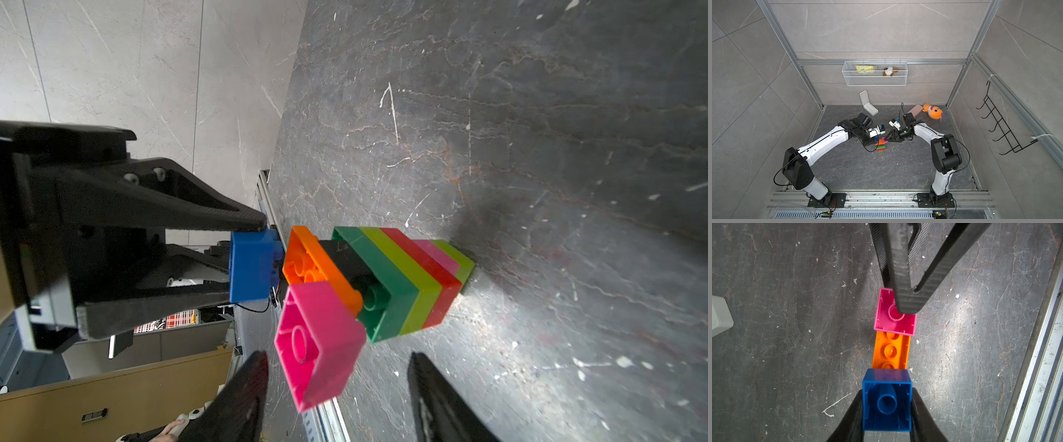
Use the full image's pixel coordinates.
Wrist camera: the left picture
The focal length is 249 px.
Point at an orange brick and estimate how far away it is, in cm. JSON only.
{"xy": [318, 263], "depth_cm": 12.3}
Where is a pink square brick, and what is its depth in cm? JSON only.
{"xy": [318, 345], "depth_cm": 8.2}
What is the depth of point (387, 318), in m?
0.12
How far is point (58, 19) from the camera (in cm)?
42.0
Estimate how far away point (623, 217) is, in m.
0.12
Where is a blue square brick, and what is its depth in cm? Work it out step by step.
Pixel: (251, 268)
Edges: (255, 232), (255, 300)
Apparent span = 300 - 232 = 68 px
Physical span ~ 3.4 cm
Distance from the camera = focal length * physical span / apparent span = 249 * 3.4 / 68 = 12.5 cm
